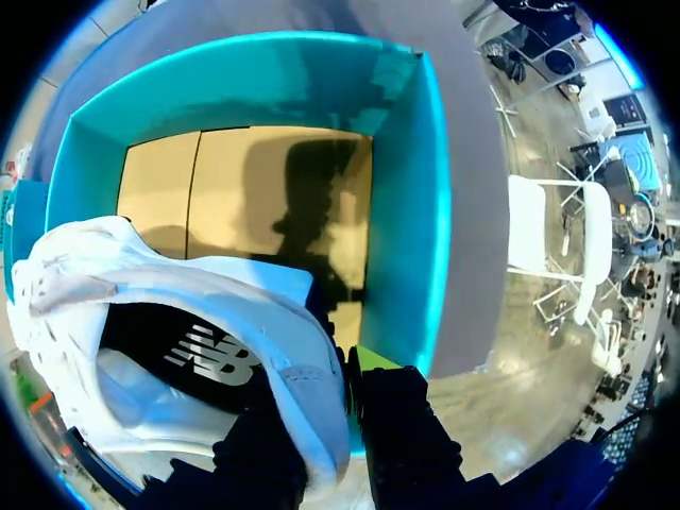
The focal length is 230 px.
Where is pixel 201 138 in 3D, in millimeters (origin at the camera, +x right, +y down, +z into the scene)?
(-170, -151, 211)

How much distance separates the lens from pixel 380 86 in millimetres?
145

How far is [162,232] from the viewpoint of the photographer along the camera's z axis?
21.4 cm

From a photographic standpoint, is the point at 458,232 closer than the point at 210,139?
No

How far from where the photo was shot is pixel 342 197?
23.9 cm

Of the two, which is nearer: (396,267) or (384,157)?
(396,267)

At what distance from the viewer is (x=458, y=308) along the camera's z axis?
27.2 cm

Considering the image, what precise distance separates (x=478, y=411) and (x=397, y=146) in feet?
6.983

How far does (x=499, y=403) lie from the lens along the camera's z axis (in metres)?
1.344

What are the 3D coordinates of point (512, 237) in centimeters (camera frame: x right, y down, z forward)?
(69.9, -9.1, 69.8)

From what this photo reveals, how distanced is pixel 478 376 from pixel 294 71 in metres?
1.851

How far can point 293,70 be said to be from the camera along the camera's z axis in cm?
12.9

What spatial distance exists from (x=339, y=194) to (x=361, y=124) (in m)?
0.085

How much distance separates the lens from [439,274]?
11.2cm

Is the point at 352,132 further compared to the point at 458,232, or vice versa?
the point at 458,232

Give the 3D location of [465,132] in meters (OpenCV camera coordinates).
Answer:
(0.188, -0.189, 0.253)

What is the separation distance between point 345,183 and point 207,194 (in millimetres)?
160

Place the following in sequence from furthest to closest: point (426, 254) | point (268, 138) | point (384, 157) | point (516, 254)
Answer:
point (516, 254), point (268, 138), point (384, 157), point (426, 254)

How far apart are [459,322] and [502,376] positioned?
1.794 meters

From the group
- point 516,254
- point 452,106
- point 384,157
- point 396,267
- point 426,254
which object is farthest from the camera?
point 516,254

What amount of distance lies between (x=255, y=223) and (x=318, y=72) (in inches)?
6.46

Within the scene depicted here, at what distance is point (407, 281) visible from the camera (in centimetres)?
14.5

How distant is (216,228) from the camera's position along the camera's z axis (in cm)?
22.4
